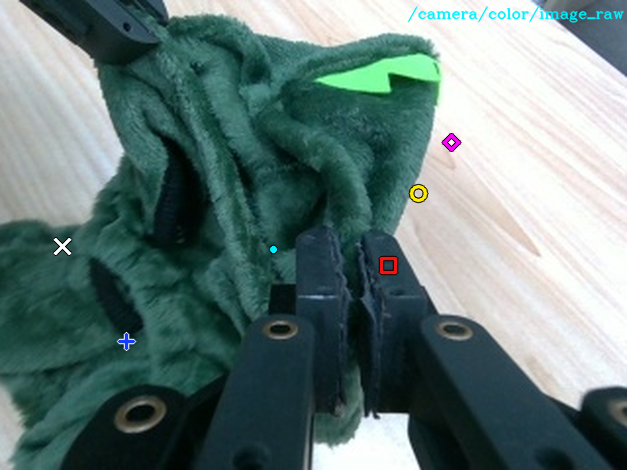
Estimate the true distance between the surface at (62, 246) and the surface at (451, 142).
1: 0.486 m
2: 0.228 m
2: 0.228 m

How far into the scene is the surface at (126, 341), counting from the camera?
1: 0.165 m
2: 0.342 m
1: 0.165 m

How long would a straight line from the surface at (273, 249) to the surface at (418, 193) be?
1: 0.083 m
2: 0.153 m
2: 0.153 m

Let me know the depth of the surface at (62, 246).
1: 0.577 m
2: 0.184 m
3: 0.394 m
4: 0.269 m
2: 0.184 m

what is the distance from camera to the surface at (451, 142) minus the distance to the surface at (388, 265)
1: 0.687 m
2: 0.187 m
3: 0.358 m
2: 0.187 m

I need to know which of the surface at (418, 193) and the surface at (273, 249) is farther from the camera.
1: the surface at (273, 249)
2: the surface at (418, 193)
2: the surface at (418, 193)

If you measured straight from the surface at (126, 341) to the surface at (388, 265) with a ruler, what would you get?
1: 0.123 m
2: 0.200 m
1: 0.123 m

